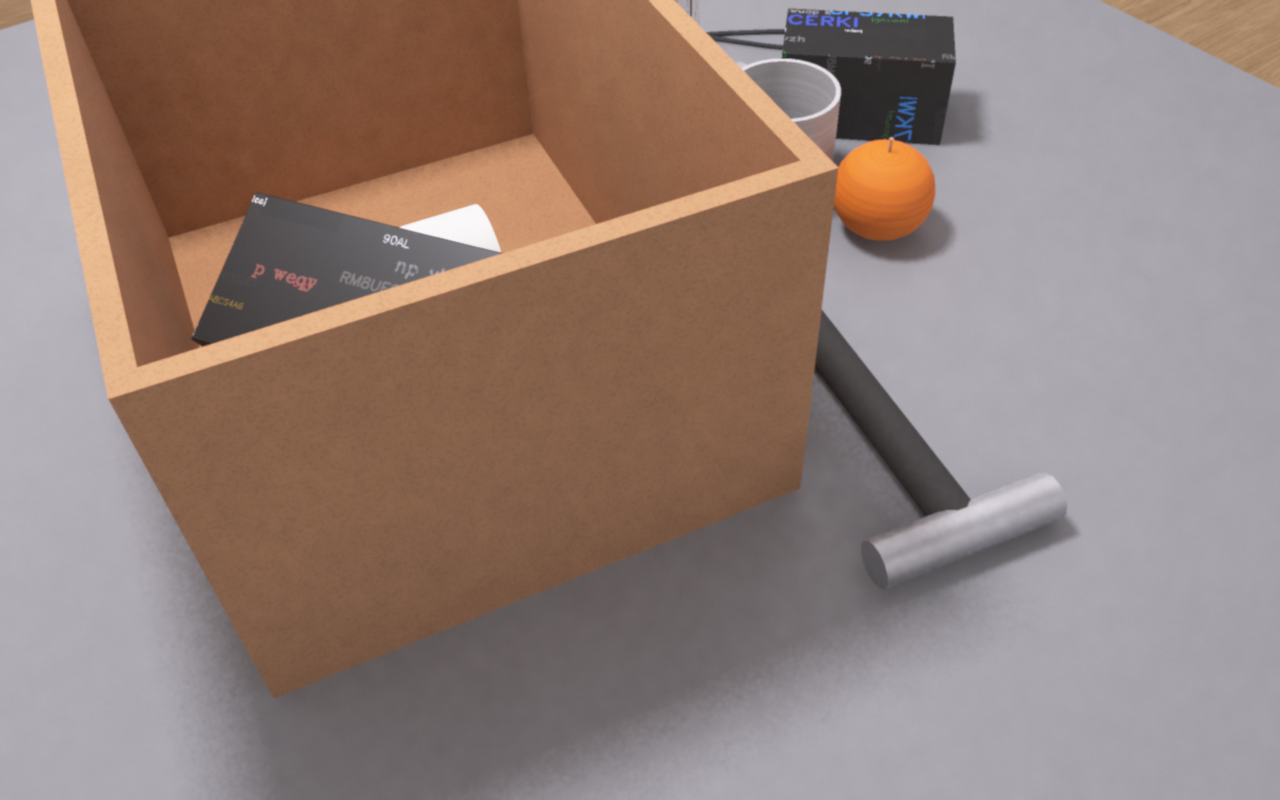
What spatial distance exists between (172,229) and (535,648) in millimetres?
433

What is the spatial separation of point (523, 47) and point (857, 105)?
0.249 metres

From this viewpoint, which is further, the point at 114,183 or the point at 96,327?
the point at 114,183

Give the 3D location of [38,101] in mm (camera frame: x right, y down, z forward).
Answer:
(-494, -245, 940)

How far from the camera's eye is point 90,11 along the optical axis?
2.255 ft

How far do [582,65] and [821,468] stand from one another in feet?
0.958

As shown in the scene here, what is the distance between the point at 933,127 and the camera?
85.1cm

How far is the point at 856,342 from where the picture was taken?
2.375ft

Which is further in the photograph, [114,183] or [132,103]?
[132,103]

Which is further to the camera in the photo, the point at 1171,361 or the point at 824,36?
the point at 824,36

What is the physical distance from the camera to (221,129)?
0.773m

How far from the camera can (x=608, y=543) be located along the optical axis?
602mm

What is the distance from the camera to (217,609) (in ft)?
1.982

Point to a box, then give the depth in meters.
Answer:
(880, 69), 0.823 meters

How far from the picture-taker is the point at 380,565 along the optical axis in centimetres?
53.4

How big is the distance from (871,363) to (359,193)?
0.393m

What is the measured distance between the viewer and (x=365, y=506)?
50.2 centimetres

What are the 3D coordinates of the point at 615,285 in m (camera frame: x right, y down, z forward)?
(-0.010, -0.048, 0.475)
